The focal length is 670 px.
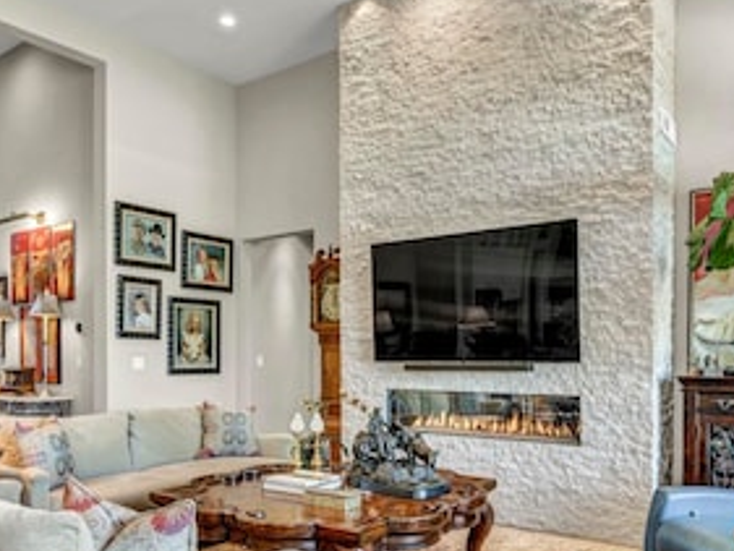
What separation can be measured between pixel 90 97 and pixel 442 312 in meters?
3.83

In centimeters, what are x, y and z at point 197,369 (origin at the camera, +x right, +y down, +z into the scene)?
(-169, 96, 653)

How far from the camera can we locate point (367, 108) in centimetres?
574

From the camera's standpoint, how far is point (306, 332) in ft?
23.4

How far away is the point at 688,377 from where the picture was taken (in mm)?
4154

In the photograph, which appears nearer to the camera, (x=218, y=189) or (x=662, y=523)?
(x=662, y=523)

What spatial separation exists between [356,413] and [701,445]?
2606 millimetres

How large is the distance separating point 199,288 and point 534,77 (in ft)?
11.9

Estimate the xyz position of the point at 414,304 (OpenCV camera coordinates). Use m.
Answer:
(0.36, 0.25, 5.26)

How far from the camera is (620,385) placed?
4.32m

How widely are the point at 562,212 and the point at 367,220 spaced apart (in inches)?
64.5

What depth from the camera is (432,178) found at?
5324 mm

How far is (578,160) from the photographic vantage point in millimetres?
4643

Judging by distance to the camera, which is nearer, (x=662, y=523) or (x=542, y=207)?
(x=662, y=523)

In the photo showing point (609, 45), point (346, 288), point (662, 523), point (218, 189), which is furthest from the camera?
point (218, 189)

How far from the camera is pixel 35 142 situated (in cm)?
664

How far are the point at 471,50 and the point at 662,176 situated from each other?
1664mm

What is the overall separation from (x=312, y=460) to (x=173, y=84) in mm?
4405

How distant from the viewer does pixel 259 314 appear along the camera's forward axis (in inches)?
281

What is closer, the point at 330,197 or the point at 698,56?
the point at 698,56

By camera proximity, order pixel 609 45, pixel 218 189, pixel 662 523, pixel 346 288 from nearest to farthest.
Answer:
1. pixel 662 523
2. pixel 609 45
3. pixel 346 288
4. pixel 218 189

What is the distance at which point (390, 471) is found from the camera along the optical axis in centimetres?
324

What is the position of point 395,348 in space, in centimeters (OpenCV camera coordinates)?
(22, 61, 532)
